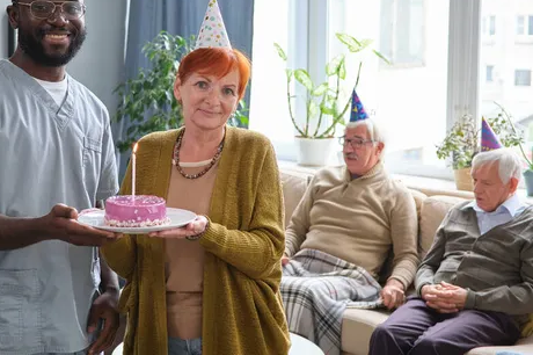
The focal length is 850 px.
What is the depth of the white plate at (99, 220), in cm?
160.8
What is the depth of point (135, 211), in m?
1.599
